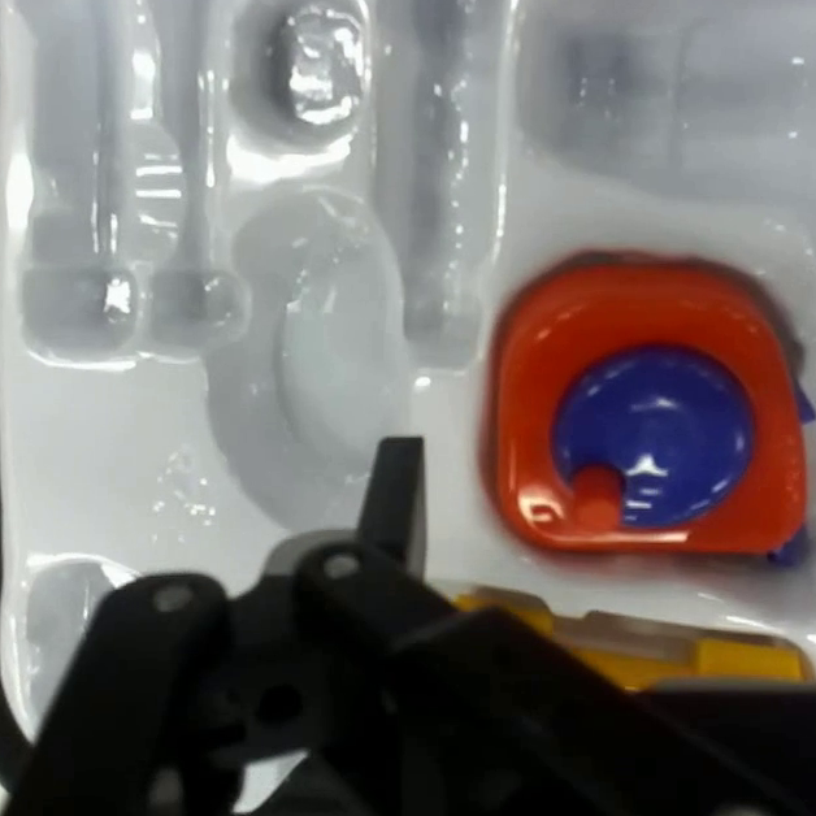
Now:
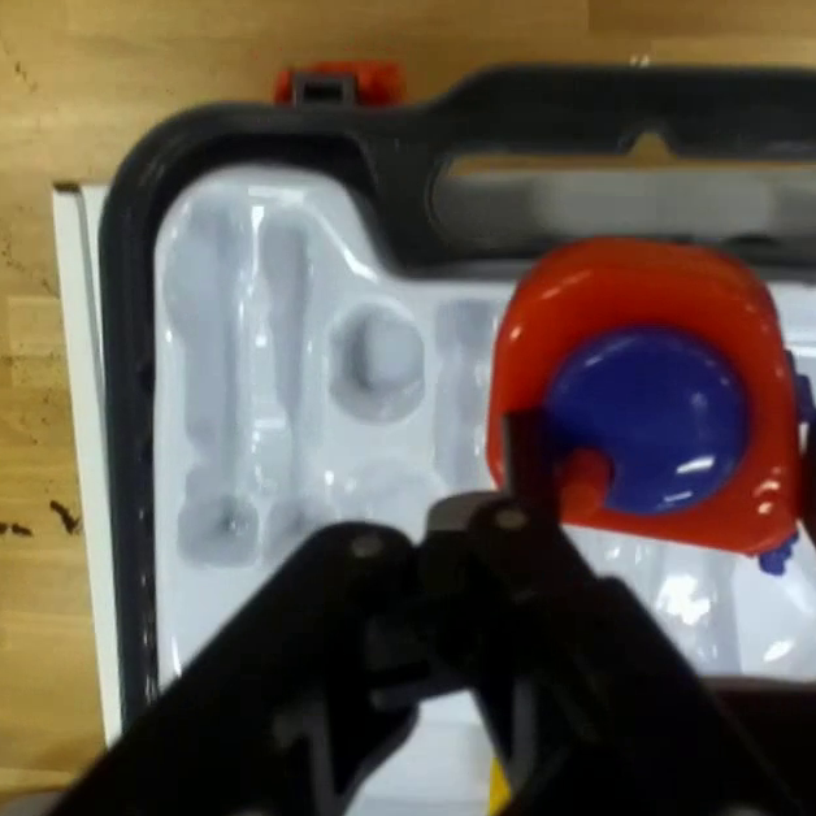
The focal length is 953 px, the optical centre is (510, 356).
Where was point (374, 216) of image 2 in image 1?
out of view
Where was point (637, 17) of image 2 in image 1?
out of view
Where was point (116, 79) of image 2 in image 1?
out of view
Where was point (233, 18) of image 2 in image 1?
out of view
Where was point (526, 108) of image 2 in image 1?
out of view
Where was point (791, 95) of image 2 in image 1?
out of view
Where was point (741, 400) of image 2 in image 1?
moved
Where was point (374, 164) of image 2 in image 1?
out of view
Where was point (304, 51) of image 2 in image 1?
out of view
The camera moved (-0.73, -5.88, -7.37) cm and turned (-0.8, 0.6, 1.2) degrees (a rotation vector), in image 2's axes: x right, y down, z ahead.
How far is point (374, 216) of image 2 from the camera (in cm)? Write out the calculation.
In image 1: out of view, so can't triangulate
Estimated depth ≈ 24.6 cm
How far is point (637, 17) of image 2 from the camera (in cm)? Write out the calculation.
In image 1: out of view, so can't triangulate
Estimated depth ≈ 37.4 cm
